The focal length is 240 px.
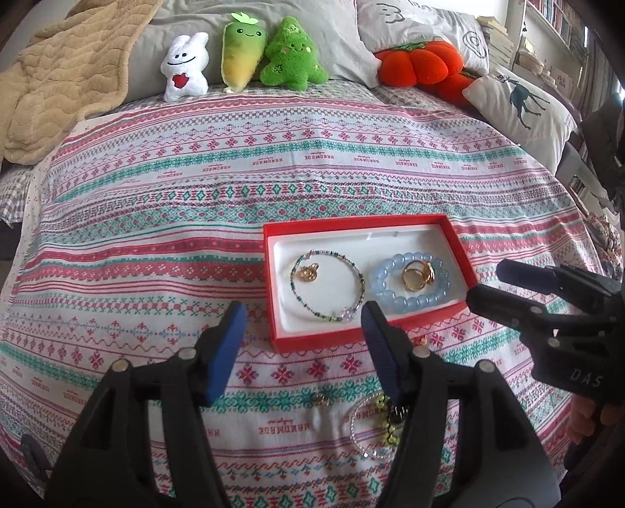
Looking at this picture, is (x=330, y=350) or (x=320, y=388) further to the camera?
(x=330, y=350)

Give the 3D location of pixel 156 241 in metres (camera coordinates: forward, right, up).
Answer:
(0.224, -0.157, 0.005)

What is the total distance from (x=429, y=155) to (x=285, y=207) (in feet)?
0.909

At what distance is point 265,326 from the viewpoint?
0.198m

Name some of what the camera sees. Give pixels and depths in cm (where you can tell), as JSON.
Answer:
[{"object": "thin beaded bracelet", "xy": [359, 273]}, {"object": "red jewelry box", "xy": [455, 242], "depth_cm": 20.0}, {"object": "blue bead bracelet", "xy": [410, 303]}, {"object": "clear bead bracelet", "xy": [358, 430]}, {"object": "small gold charm", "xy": [308, 272], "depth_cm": 18.9}, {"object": "gold ring", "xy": [418, 273]}]

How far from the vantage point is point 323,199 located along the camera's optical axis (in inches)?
10.34

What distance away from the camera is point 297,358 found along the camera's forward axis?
18.5cm

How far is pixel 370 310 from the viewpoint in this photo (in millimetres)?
107

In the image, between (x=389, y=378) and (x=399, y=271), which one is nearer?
(x=389, y=378)

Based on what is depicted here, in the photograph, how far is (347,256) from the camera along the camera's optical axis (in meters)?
0.202

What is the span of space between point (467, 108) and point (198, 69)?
0.809 meters

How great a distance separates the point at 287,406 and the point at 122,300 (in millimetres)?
177

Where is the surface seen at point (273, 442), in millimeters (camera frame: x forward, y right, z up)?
(138, -22, -150)

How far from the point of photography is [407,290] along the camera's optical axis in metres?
0.186

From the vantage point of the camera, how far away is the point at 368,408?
0.515 feet

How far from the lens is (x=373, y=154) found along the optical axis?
0.338 metres

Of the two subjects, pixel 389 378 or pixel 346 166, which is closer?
pixel 389 378

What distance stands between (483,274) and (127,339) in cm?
38.0
